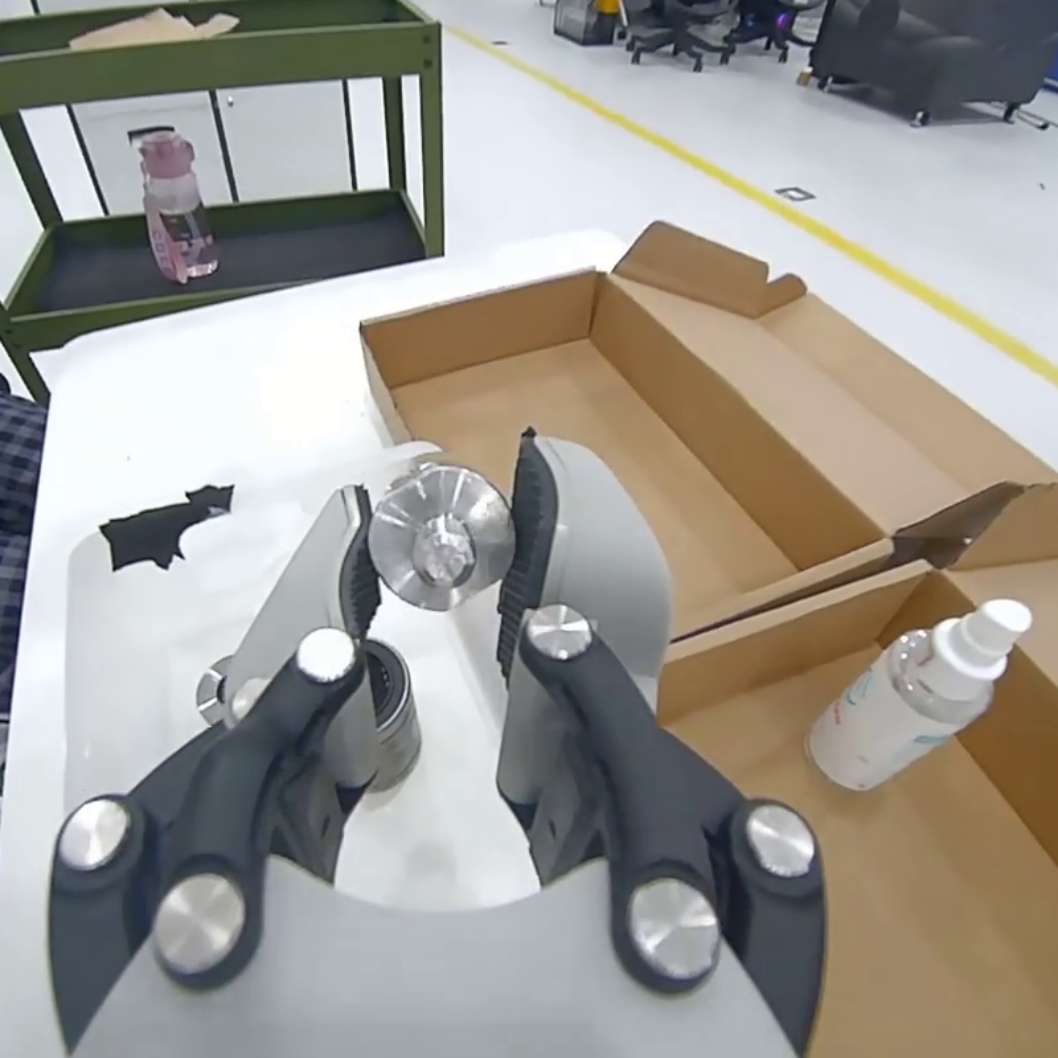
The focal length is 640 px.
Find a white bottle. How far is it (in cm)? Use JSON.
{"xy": [925, 688], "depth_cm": 23.6}
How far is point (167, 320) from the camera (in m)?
0.619
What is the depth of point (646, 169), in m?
2.472
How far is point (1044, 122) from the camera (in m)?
3.020
